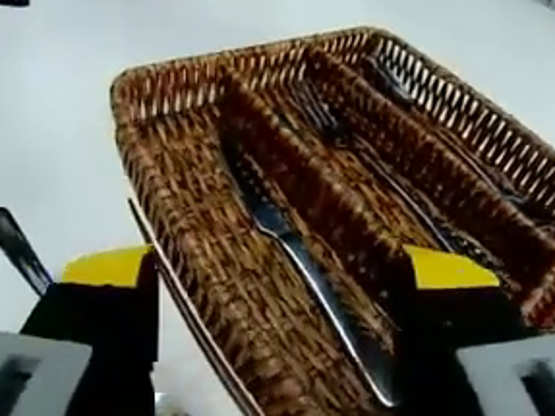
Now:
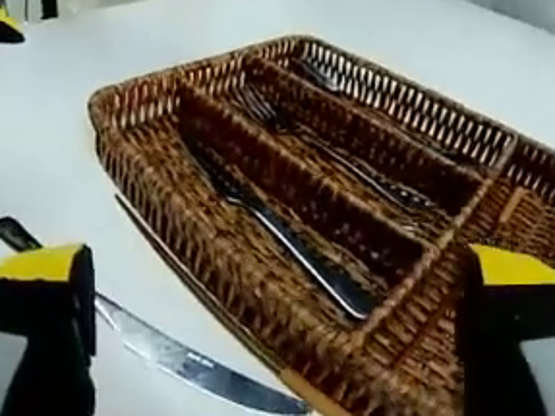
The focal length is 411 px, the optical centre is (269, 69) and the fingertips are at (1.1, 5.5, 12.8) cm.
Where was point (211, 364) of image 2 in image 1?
out of view
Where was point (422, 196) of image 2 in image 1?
[485, 250]
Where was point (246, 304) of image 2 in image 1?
[257, 369]
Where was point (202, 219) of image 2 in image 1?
[223, 250]
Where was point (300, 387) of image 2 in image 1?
out of view
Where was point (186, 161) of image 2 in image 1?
[219, 169]
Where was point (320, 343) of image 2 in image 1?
out of view
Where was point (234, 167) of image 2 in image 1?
[275, 185]
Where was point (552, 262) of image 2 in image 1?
out of view
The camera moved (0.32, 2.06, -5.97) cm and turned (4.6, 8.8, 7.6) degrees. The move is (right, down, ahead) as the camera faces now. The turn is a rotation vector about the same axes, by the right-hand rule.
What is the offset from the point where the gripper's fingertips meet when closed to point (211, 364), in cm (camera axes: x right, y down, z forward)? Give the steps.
In image 1: out of view, so can't triangulate
Estimated depth ~ 16.8 cm
Right of the camera ~ -3.0 cm
Down from the camera ~ 15.0 cm
Offset = (right, down, depth) - fingertips = (-3.0, 15.0, 16.8) - (1.1, 5.5, 12.8) = (-4.1, 9.5, 4.0) cm
Between the fingers? no
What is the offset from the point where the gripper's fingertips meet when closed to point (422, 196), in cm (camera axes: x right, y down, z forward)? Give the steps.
In image 1: (485, 250)
Lens distortion: too large to triangulate
Estimated depth ~ 28.7 cm
Right of the camera ~ 11.6 cm
Down from the camera ~ 9.7 cm
Offset = (right, down, depth) - fingertips = (11.6, 9.7, 28.7) - (1.1, 5.5, 12.8) = (10.5, 4.2, 15.9) cm
Between the fingers? no
